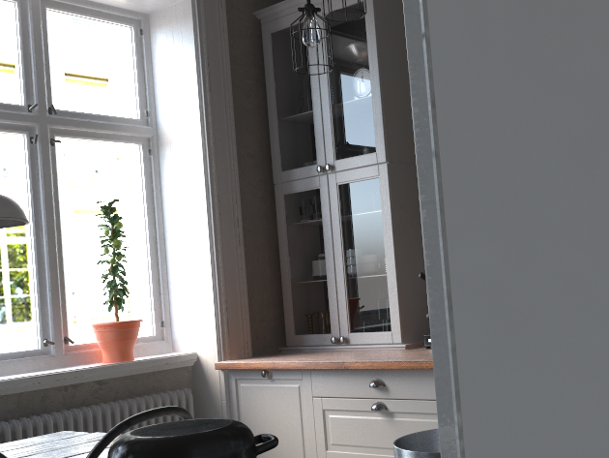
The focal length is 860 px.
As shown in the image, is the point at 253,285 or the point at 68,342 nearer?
the point at 68,342

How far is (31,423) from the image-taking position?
12.6ft

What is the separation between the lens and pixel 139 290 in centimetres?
895

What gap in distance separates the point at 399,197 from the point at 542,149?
3.94 meters

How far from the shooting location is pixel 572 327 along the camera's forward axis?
14.2 inches

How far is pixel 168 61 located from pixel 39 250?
1238 mm

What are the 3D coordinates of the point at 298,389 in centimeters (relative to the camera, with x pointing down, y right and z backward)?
(76, -3, -405)

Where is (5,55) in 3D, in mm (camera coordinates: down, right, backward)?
(-1586, -2737, -8175)

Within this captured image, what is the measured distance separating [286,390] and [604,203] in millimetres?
3842

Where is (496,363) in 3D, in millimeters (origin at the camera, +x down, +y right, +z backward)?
(62, 88, -387)

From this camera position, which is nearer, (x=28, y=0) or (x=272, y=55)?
(x=28, y=0)

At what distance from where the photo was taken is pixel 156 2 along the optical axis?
4.65 meters

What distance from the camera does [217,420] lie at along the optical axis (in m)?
1.04

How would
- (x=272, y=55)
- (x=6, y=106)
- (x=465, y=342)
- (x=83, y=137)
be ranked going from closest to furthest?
(x=465, y=342) < (x=6, y=106) < (x=83, y=137) < (x=272, y=55)

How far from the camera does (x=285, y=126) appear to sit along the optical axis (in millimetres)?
4751

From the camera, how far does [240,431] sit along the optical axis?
987mm

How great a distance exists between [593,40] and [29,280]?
8189mm

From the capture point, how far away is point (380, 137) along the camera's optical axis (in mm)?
4279

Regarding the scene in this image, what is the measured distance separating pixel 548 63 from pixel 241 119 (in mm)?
4443

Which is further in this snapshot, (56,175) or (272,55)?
(272,55)

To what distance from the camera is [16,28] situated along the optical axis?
4.33m

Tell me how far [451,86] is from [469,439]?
0.17 meters

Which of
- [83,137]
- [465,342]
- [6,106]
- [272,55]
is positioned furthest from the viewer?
[272,55]
